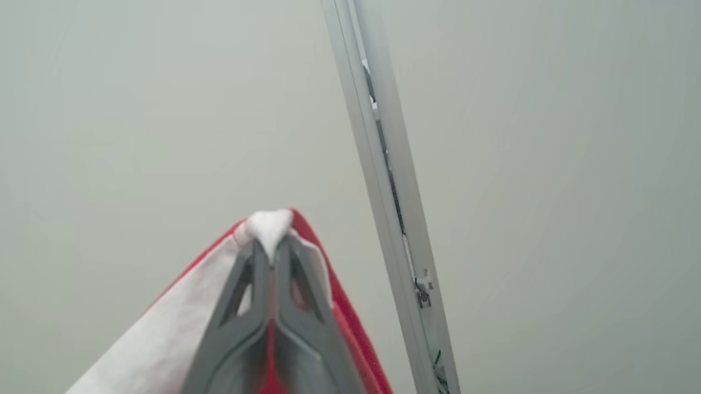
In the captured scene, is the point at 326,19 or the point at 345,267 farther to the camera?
the point at 345,267

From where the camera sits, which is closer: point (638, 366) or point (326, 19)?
point (326, 19)

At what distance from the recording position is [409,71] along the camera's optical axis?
2.182ft

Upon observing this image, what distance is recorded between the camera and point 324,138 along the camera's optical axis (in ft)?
2.23

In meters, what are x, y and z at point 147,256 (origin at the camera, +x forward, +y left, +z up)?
(0.752, 0.344, -0.103)

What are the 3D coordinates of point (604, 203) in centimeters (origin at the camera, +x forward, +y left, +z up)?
(68.4, -32.8, -0.7)

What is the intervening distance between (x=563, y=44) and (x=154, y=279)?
697 millimetres

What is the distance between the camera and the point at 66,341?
815 mm

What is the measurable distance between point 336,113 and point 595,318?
18.08 inches

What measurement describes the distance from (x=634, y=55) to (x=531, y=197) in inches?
8.38

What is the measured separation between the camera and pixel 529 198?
693 mm

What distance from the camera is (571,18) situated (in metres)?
0.63

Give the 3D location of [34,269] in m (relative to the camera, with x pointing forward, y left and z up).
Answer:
(0.781, 0.580, -0.139)

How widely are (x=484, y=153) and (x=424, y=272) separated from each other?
0.19 metres

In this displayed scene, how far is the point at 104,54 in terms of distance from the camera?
0.66 m

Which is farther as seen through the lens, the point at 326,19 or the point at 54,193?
the point at 54,193

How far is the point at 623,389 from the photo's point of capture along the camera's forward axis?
0.75 meters

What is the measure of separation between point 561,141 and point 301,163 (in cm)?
34.7

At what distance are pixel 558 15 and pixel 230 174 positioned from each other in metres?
0.49

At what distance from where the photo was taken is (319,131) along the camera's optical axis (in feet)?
2.22

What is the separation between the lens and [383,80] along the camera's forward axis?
2.193 ft
